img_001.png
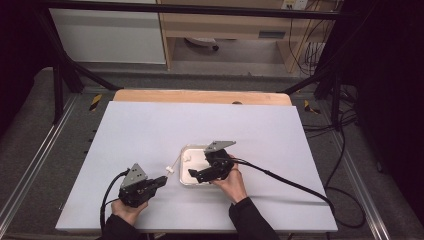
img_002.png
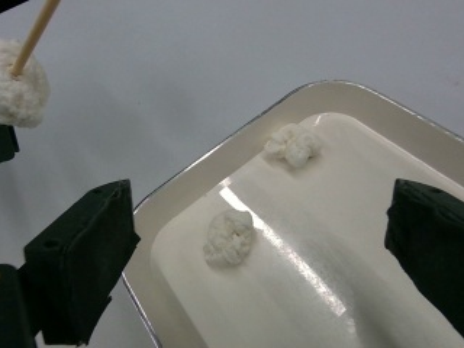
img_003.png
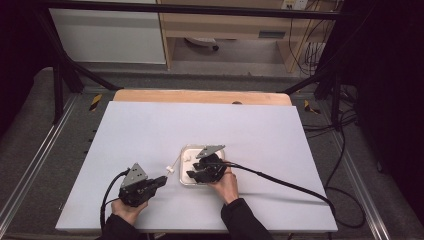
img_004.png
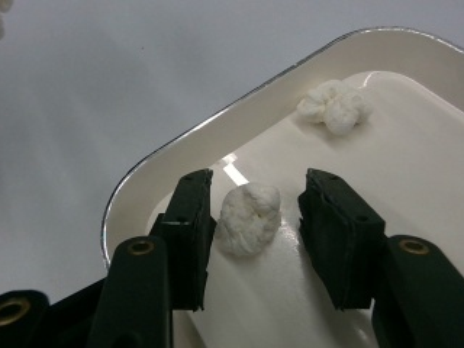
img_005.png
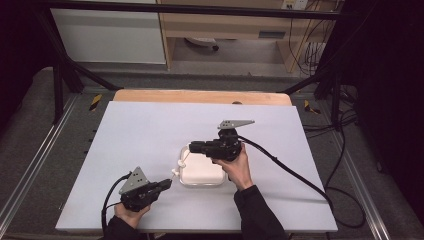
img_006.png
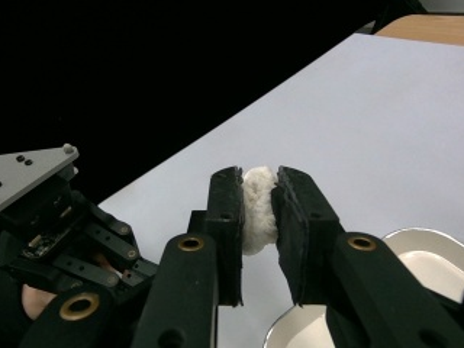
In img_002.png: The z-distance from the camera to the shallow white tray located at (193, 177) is 6 inches.
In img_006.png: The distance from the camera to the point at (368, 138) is 13 inches.
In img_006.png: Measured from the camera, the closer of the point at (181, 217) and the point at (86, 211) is the point at (86, 211).
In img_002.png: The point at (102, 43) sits 11 inches from the camera.
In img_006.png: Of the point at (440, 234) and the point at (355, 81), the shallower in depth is the point at (440, 234).
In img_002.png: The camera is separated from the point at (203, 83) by 9 inches.
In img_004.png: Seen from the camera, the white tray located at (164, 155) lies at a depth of 5 inches.
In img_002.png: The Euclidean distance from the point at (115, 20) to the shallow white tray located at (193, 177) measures 8 inches.
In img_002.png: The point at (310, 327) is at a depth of 5 inches.
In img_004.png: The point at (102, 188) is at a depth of 5 inches.
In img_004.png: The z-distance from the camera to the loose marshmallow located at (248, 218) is 4 inches.
